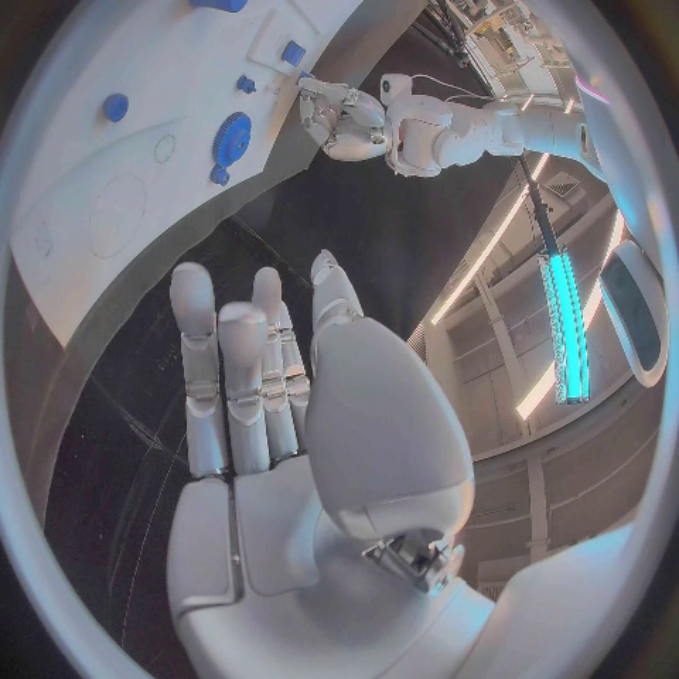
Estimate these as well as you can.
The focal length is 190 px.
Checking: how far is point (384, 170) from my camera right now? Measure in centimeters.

It's roughly 88.0 centimeters from the lens.

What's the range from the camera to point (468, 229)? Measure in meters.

Somewhere near 1.073 meters.

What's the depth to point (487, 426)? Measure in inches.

72.8 inches from the camera.

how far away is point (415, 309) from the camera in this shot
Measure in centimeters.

It's about 134.5 centimeters away.

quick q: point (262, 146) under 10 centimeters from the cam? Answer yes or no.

no

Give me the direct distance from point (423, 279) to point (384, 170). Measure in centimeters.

Close to 64.8 centimeters.

